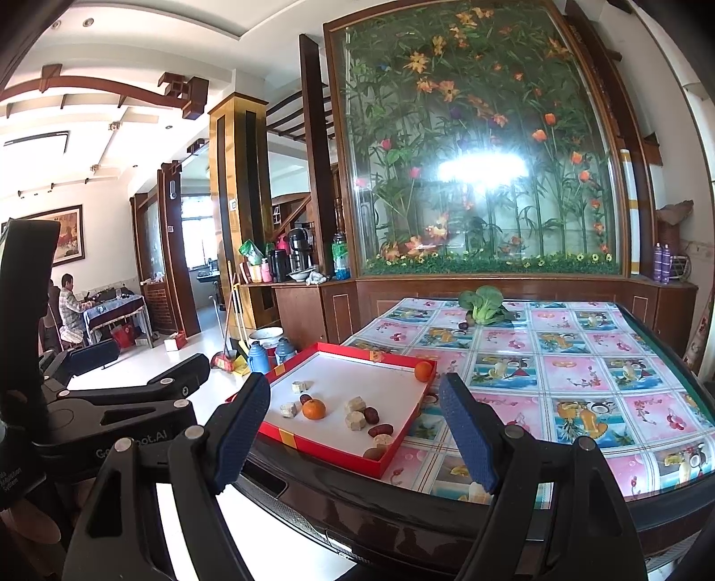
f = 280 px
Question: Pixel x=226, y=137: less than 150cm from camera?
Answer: no

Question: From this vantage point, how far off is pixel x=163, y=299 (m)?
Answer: 3.357m

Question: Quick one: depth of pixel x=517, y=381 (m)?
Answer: 0.402m

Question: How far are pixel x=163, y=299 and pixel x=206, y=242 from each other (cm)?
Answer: 187.9cm

